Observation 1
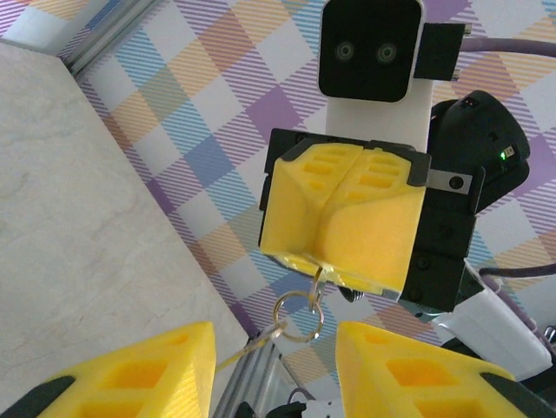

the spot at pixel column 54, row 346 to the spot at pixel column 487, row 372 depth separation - 32.5 cm.
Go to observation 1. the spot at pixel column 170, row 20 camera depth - 70.6 cm.
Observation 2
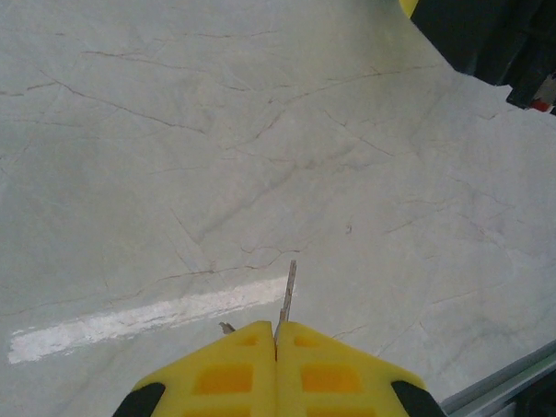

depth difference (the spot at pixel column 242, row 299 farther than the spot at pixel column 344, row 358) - 11.8 cm.
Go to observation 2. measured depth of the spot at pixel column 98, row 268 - 15.1 cm.
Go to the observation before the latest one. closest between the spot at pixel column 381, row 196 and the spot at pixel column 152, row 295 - The spot at pixel column 381, row 196.
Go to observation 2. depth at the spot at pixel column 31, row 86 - 12.9 cm.
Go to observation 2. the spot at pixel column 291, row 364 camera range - 6.9 cm.
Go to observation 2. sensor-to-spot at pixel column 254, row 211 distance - 18.5 cm.
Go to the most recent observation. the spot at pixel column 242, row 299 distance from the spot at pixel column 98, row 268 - 7.2 cm.
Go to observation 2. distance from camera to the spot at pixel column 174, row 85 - 15.5 cm.
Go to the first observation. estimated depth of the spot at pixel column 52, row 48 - 67.7 cm.
